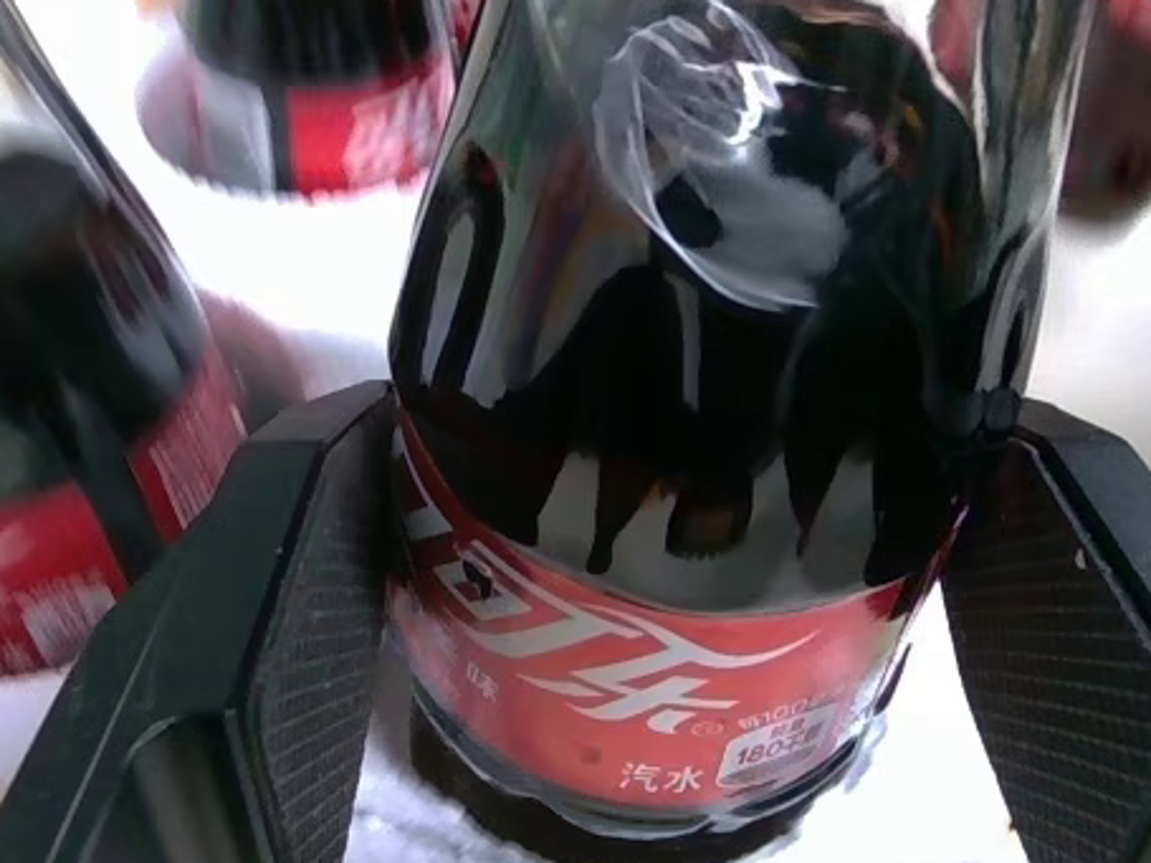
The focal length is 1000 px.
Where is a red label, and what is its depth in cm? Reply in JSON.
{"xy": [626, 702], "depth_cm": 7.8}
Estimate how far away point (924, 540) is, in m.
0.076
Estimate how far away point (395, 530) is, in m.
0.090
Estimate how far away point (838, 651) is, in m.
0.077
